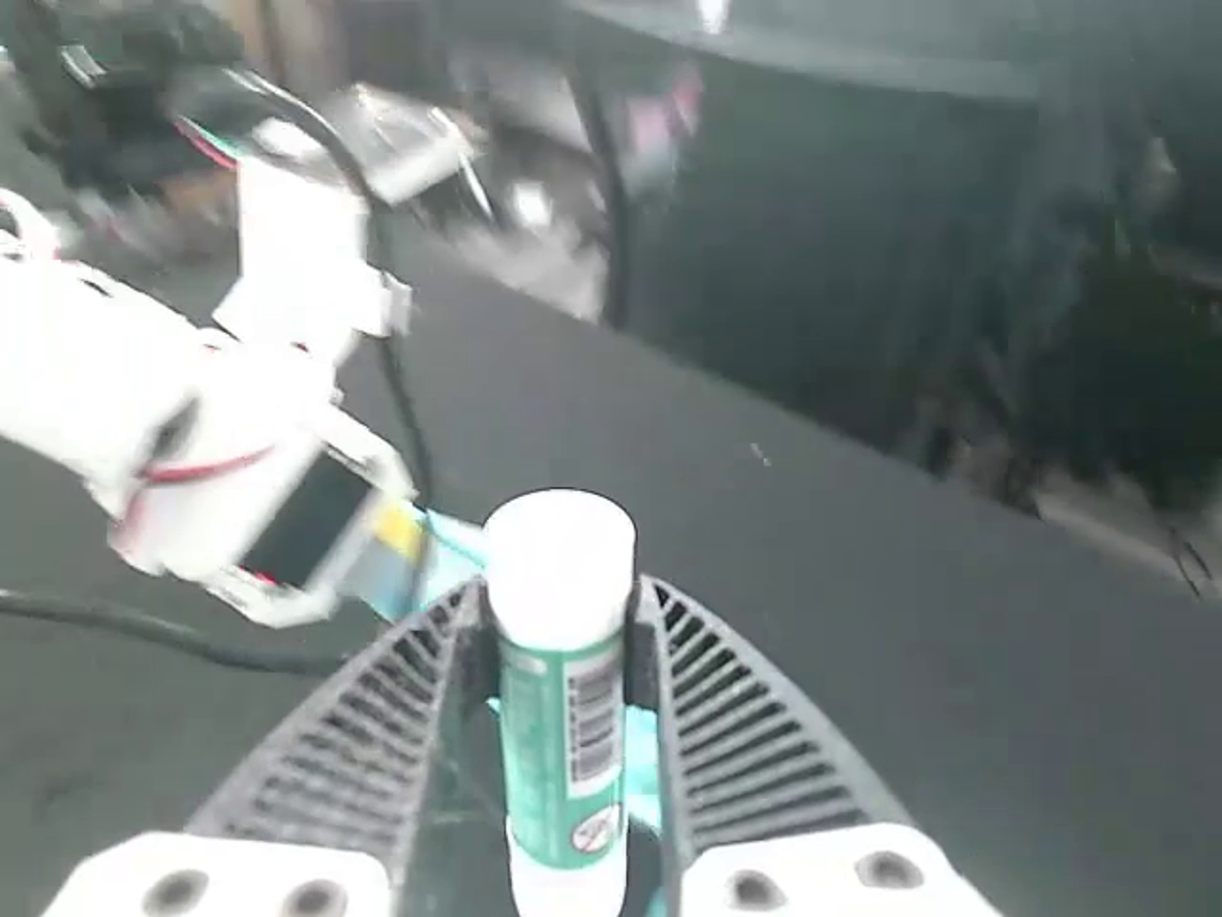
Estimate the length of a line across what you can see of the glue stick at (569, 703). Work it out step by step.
Actual span ≈ 1.9 cm
Endpoints: (499, 703), (625, 703)
Span in the image = 625 - 499 = 126 px
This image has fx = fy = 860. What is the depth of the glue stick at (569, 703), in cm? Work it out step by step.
Distance = focal length × actual span / span in the image = 860 × 1.9 / 126 = 13.0 cm
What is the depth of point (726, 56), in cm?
67.3
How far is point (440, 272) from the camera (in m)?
0.681
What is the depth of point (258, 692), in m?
0.398
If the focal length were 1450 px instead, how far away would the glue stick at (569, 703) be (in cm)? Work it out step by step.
Distance = focal length × actual span / span in the image = 1450 × 1.9 / 126 = 21.9 cm
